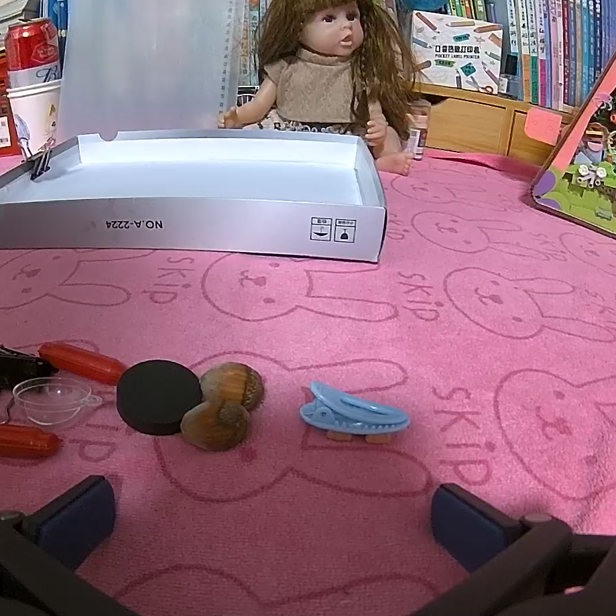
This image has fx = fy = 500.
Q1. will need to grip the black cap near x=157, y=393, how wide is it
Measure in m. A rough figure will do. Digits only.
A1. 0.03

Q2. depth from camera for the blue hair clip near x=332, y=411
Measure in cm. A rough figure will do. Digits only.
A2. 18

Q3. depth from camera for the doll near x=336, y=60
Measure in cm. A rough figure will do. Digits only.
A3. 45

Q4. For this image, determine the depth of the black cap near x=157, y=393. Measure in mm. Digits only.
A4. 183

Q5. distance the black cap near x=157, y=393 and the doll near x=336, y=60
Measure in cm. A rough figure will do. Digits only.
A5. 44

